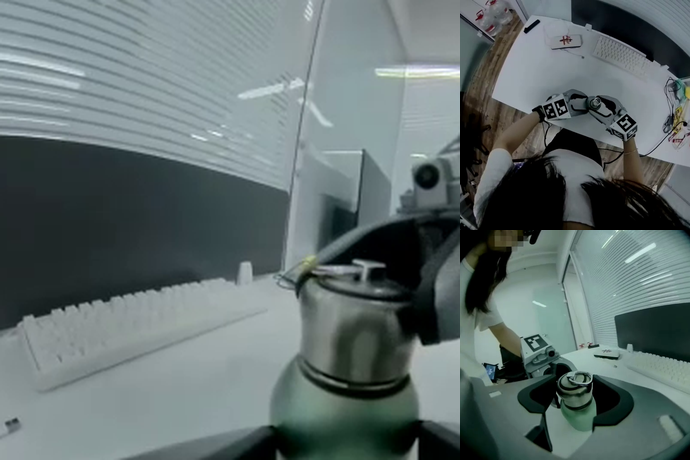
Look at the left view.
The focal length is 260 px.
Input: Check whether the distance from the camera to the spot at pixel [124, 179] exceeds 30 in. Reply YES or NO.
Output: NO
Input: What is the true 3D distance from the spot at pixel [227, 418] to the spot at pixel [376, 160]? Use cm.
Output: Roughly 162.0 cm
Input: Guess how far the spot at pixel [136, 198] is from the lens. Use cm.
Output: Roughly 45.7 cm
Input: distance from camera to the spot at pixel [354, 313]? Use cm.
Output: Roughly 6.5 cm
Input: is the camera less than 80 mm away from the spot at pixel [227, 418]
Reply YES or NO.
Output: NO
